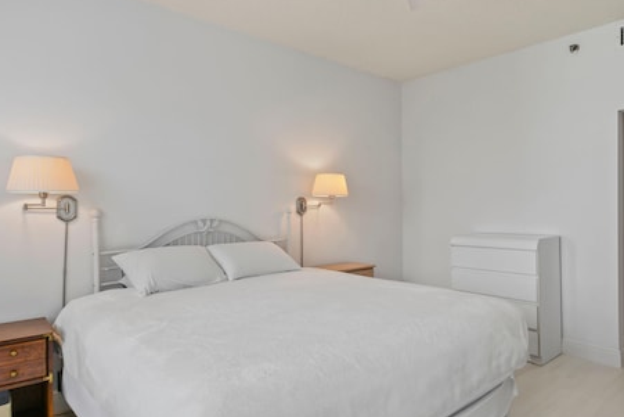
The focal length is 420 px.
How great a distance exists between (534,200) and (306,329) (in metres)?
2.91

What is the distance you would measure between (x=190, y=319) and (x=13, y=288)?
138 cm

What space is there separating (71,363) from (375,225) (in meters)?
3.25

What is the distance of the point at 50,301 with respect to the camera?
2821 millimetres

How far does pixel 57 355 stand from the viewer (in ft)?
9.04

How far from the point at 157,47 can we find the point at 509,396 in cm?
331

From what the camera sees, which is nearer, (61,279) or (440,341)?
(440,341)

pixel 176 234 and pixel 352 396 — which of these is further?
pixel 176 234

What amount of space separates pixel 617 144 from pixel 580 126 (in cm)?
34

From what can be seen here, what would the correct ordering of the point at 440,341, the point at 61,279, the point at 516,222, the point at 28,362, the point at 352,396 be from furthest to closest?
1. the point at 516,222
2. the point at 61,279
3. the point at 28,362
4. the point at 440,341
5. the point at 352,396

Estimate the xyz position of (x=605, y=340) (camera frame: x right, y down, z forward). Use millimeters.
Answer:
(2411, 1079, 3303)

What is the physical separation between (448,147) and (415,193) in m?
0.66

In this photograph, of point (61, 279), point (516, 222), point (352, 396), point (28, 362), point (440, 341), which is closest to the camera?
point (352, 396)

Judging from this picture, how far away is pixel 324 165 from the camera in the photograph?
4298mm

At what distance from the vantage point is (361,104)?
15.2ft

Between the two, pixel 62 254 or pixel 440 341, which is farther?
pixel 62 254

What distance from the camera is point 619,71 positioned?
3.26 m

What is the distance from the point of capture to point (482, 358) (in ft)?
6.28

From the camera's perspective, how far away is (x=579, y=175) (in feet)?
11.5

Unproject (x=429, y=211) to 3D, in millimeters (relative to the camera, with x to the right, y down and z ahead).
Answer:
(1349, 34, 4745)

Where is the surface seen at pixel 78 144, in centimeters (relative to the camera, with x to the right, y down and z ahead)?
(-154, -42, 293)

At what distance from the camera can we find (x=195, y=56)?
3.44m

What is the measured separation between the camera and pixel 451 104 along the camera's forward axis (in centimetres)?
451
